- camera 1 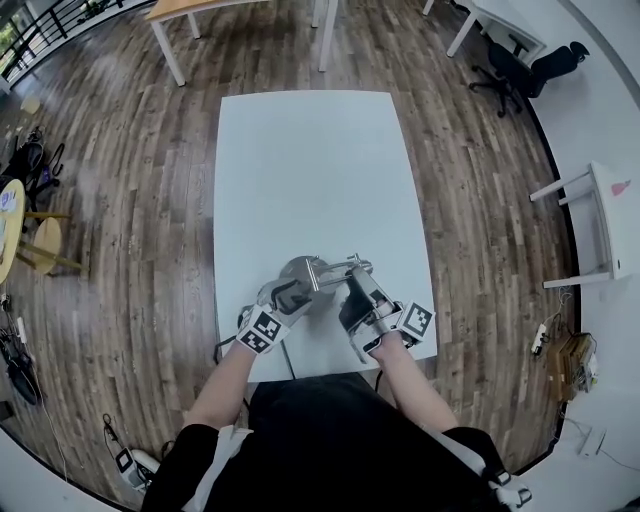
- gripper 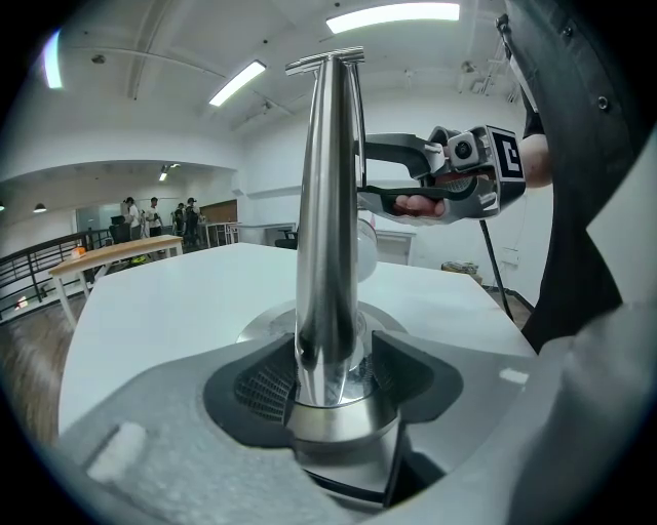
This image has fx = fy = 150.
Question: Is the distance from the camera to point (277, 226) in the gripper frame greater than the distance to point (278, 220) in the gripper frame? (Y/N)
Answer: N.

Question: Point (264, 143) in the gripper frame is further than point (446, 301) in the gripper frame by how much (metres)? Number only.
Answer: 2.63

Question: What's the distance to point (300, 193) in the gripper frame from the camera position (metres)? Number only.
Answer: 2.90

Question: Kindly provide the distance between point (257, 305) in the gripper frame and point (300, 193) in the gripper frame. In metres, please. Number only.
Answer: 3.02

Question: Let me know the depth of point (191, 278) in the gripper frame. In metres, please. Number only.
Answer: 0.31

